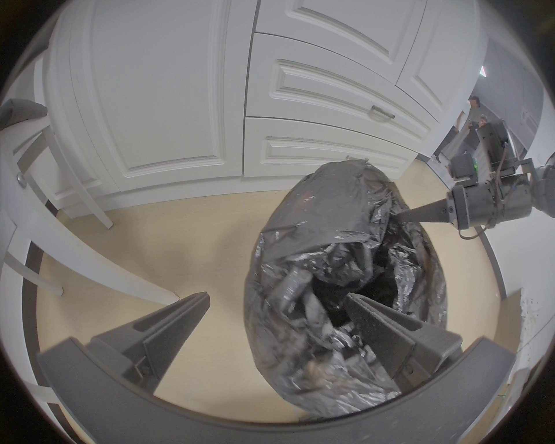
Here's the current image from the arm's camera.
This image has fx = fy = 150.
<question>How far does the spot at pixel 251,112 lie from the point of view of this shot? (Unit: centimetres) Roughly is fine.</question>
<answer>29 cm</answer>
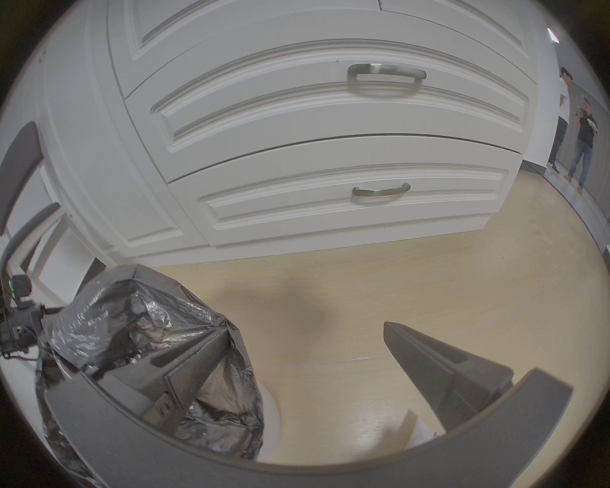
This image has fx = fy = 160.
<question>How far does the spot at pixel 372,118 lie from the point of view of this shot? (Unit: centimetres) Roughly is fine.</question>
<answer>19 cm</answer>
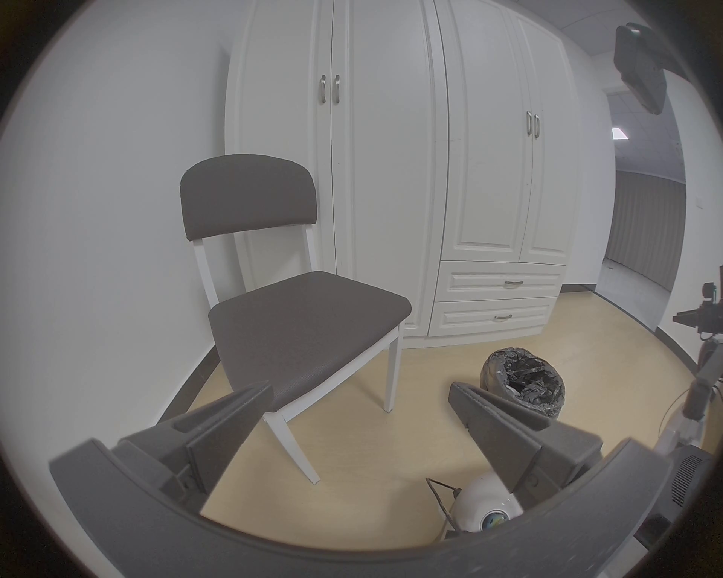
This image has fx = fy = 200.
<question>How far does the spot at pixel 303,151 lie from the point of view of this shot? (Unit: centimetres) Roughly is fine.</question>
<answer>55 cm</answer>
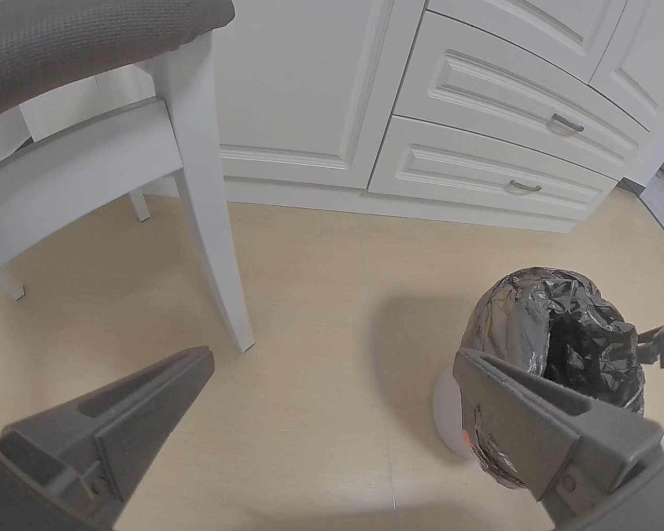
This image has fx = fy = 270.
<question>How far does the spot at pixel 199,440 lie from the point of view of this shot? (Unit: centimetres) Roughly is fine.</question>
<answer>33 cm</answer>
